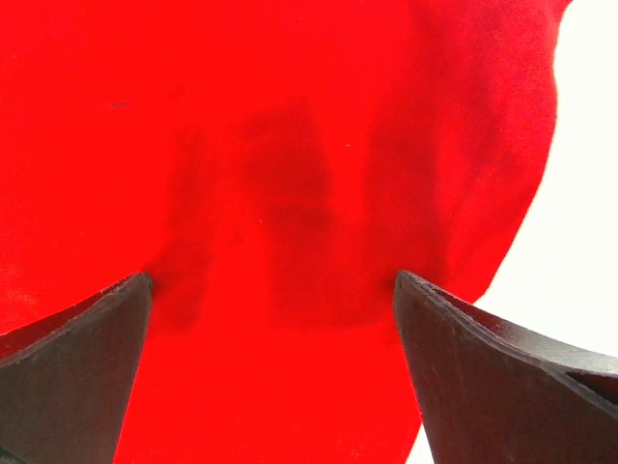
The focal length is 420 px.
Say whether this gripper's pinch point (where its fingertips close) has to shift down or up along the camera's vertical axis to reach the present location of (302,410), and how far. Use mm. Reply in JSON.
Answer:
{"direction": "down", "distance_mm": 54}

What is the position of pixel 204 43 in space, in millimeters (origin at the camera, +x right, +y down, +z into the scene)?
(-33, -60, 130)

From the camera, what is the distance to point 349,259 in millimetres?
153

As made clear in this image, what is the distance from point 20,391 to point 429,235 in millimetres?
129

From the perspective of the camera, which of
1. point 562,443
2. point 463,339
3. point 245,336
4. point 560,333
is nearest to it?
point 562,443

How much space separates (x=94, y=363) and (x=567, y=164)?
17.0 centimetres

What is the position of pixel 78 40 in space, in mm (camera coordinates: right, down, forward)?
(-73, -61, 125)

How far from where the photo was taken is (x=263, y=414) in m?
0.17

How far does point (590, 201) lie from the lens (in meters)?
0.17

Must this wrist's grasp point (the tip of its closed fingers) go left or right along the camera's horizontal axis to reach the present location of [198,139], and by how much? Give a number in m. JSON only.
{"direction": "left", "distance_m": 0.023}

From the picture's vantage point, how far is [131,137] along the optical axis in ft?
0.44

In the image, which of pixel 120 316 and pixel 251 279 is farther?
pixel 251 279

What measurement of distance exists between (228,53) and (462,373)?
11.3 centimetres

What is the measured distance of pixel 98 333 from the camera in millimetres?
100

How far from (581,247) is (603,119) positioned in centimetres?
4.8

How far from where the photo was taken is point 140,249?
143 mm

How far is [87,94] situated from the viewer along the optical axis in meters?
0.13

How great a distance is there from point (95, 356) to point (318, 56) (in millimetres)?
109

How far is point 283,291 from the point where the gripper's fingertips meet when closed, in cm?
0.7

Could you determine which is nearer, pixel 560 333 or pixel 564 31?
pixel 564 31

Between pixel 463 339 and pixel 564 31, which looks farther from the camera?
pixel 564 31

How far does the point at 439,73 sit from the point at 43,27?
4.99 inches

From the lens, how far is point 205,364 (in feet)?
0.52

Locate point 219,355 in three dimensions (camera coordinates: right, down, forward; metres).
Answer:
(-0.034, 0.047, 0.157)

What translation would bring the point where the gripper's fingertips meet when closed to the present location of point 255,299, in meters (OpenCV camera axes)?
(-0.006, 0.007, 0.004)

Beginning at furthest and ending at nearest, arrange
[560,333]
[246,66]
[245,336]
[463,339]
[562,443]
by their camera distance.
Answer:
[560,333] → [245,336] → [246,66] → [463,339] → [562,443]

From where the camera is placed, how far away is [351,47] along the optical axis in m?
0.13
